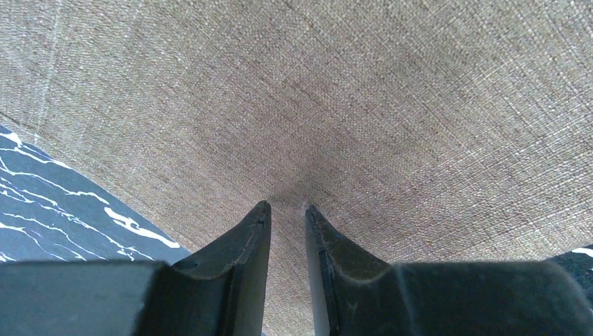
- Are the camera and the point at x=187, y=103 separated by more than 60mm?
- Yes.
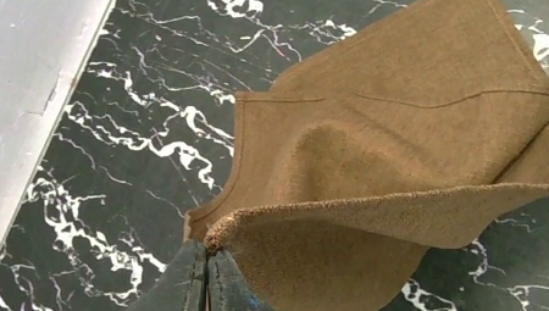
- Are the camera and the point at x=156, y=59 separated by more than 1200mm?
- No.
